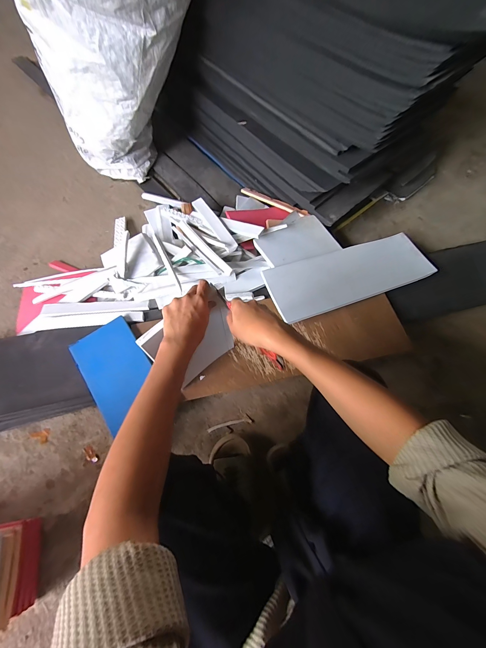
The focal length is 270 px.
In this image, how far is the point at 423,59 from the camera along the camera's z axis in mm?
480

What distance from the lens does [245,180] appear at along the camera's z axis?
1012mm

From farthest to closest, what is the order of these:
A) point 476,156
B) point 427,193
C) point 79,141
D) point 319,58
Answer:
point 476,156
point 427,193
point 79,141
point 319,58

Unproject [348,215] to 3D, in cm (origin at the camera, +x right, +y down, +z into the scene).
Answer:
(37.0, -37.9, 95.9)

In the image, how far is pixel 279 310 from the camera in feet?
2.367

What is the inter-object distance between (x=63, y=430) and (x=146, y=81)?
0.961m

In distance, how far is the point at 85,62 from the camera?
71.7cm

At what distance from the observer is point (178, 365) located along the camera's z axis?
349 millimetres

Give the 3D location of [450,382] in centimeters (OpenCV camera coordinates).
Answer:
(55.2, 15.6, 72.9)

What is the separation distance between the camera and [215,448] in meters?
0.653

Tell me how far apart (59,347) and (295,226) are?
2.420ft

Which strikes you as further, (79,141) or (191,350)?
(79,141)

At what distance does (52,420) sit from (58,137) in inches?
44.17

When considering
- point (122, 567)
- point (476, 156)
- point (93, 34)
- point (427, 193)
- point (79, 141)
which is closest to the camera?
point (122, 567)

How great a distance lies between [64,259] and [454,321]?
4.009ft

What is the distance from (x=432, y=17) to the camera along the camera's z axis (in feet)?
1.698

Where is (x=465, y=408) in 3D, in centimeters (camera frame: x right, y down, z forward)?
(57.9, 22.0, 71.2)

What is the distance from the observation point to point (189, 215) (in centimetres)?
88.4

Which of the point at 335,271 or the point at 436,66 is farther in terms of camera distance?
the point at 335,271

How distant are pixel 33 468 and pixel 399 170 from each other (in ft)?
4.369

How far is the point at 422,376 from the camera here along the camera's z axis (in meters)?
0.722

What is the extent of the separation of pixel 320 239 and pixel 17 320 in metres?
0.912

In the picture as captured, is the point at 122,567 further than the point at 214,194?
No
